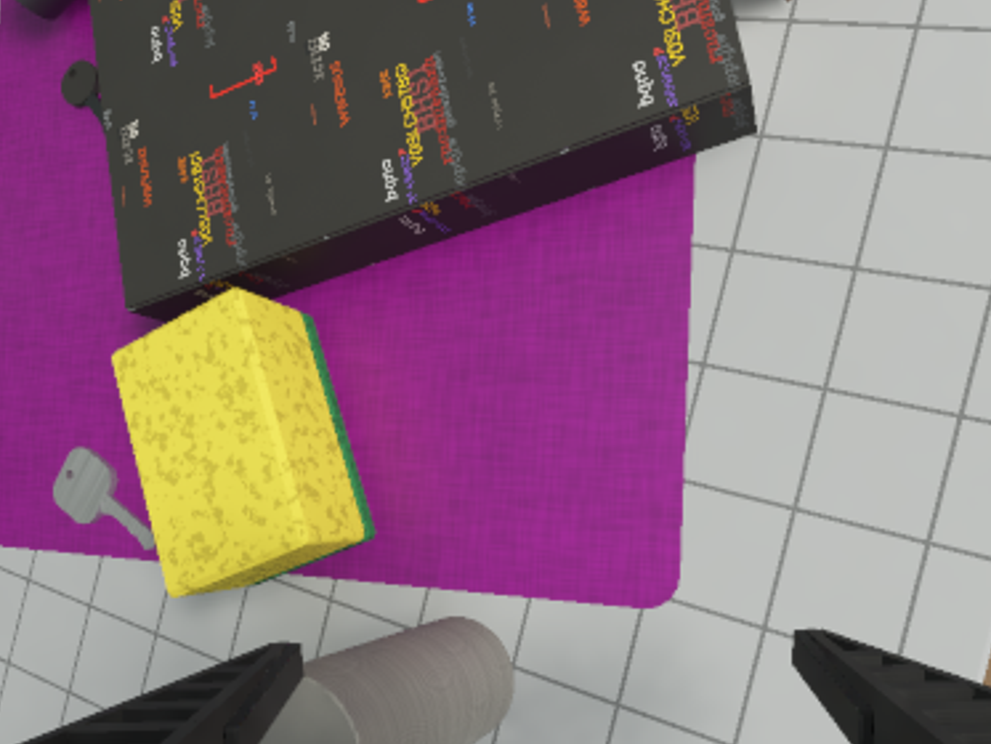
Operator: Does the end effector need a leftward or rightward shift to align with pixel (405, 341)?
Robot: Left
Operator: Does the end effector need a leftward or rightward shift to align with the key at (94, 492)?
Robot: Left
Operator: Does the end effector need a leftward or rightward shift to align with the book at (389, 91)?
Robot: Left
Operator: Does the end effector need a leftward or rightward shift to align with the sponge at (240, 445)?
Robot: Left
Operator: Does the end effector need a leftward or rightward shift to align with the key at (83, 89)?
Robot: Left
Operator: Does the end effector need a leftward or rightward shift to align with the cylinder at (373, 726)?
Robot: Left
